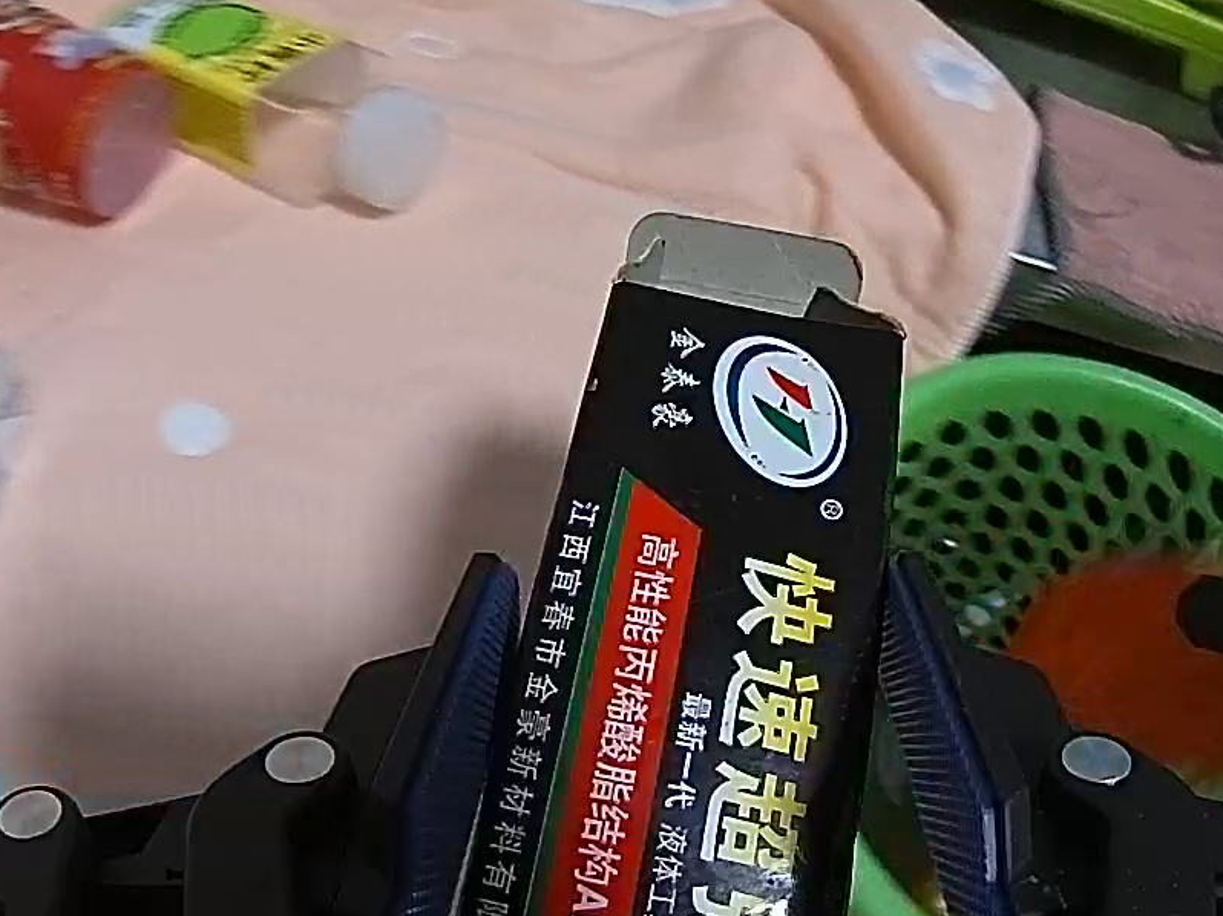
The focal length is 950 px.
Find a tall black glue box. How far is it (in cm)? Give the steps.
Position in the image: (708, 576)
Edge pixels: (523, 625), (874, 685)
Apparent size = √((874 − 523)² + (685 − 625)²) = 356 px
Real size ≈ 4.3 cm
Depth = focal length × real size / apparent size = 950 × 4.3 / 356 = 11.5 cm
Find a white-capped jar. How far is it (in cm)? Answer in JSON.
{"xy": [394, 147], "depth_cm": 30.3}
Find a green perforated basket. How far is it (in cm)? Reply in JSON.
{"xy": [1076, 408], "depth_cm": 37.8}
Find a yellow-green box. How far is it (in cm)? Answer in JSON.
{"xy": [218, 55], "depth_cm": 29.8}
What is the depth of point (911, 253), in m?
0.370
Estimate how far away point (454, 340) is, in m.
0.282
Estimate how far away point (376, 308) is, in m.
0.285
